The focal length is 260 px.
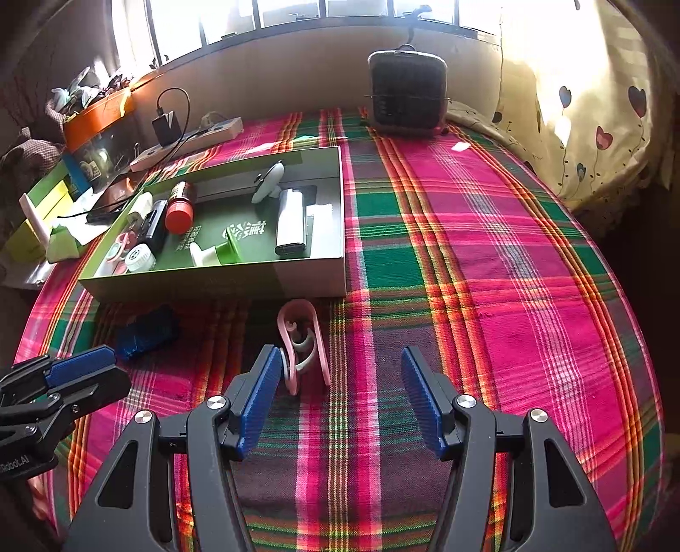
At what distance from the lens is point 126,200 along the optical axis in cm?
28.4

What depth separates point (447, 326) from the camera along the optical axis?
144mm

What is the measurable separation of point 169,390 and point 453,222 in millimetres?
244

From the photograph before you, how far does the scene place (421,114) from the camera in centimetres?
29.4

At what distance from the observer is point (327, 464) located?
4.08 inches

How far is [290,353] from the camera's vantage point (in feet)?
0.44

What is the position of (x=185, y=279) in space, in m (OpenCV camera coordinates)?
(-0.097, -0.004, 0.146)

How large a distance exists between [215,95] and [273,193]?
0.47 m

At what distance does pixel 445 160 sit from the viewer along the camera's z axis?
10.96 inches

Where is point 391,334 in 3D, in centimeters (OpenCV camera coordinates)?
(3.0, 2.8, 14.5)

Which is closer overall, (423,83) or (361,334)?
(361,334)

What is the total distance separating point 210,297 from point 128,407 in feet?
0.33

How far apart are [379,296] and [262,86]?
0.55 m

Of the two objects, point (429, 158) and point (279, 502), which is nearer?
point (279, 502)

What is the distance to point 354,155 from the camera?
29.1cm

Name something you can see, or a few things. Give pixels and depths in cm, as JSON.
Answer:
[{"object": "plaid worktop", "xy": [488, 297], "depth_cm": 15.3}]

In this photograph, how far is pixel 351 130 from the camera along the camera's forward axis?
35.8 centimetres
